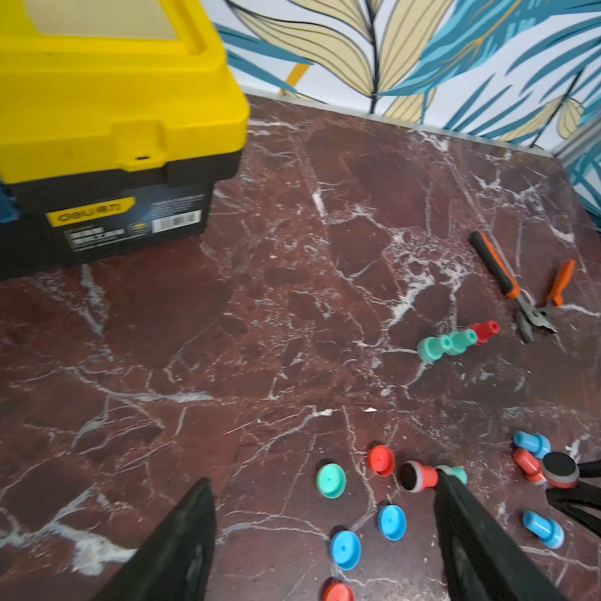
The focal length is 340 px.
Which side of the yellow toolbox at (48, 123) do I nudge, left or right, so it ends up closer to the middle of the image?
left
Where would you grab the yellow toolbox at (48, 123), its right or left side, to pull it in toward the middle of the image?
right
